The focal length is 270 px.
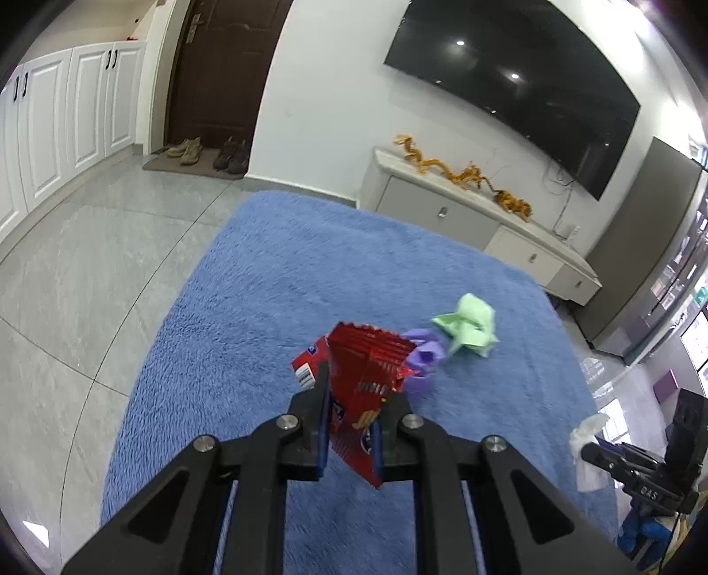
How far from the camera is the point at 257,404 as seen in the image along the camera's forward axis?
0.18 metres

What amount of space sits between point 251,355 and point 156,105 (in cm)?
219.5

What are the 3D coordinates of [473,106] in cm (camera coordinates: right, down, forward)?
(59.8, -93.1, 97.0)

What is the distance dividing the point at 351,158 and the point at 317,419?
1.35 meters

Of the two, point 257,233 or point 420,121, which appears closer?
point 257,233

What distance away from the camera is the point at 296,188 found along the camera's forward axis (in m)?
1.32

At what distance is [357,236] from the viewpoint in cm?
37.8

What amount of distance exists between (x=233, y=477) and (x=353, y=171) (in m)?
1.39

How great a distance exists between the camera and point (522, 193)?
1274 millimetres

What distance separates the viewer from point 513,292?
41.7 cm

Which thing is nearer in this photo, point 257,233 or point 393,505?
point 393,505

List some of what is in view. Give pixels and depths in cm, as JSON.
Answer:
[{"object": "blue rug", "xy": [275, 283], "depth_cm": 27.3}, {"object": "purple wrapper", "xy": [425, 358], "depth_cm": 19.5}, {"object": "red snack wrapper", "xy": [363, 381], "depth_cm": 8.8}, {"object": "green paper wrapper", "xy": [467, 325], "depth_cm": 25.5}]

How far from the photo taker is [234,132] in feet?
5.11

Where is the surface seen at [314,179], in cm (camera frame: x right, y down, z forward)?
(-17.9, -61.2, 130.0)

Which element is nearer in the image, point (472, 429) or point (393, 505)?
point (393, 505)

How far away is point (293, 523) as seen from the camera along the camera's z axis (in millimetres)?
130

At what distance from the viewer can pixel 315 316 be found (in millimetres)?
259

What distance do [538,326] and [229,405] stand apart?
0.45 metres
